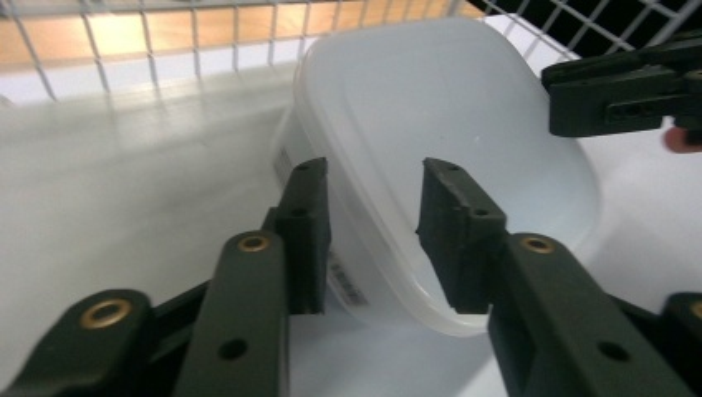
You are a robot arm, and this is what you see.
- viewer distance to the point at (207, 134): 0.20 m
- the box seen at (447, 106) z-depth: 0.16 m
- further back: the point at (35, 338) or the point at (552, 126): the point at (552, 126)
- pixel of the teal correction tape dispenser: not in view
